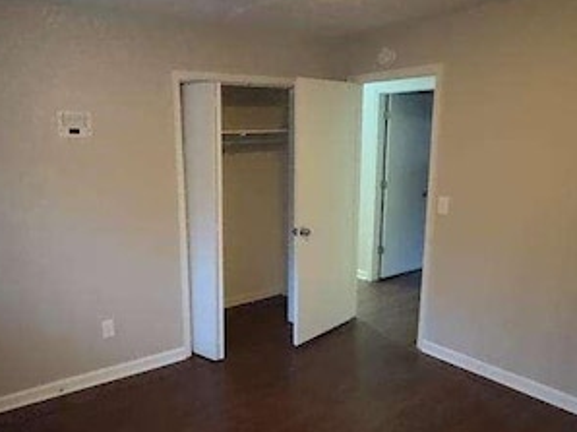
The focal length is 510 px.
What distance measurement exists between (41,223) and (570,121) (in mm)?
2883

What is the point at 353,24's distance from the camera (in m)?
3.50

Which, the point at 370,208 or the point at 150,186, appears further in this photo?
the point at 370,208

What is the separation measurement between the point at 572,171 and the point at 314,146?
157cm

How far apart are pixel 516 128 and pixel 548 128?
180mm

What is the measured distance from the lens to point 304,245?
365cm

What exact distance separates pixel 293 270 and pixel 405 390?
3.76 ft

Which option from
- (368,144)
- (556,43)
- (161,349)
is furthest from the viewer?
(368,144)

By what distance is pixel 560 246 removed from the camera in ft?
9.49

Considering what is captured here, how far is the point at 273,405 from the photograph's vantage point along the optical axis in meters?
2.87

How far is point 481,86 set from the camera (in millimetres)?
3165

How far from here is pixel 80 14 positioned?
2775 millimetres

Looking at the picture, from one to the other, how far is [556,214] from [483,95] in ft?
2.65

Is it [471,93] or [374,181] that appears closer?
[471,93]

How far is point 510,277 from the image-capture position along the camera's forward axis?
3143 millimetres

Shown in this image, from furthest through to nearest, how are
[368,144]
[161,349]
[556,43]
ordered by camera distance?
[368,144] → [161,349] → [556,43]

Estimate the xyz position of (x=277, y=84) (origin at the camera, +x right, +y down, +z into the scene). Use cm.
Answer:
(-9, -91, 366)

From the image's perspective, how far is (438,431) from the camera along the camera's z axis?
8.74 feet

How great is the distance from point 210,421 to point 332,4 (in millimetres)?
2396

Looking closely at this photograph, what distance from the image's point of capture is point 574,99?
9.13 feet

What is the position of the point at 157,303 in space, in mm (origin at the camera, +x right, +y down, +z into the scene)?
(-879, 588, 3305)

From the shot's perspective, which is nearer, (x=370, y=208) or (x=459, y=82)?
(x=459, y=82)

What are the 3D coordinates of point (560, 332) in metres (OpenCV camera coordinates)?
(1.50, 0.66, 2.93)
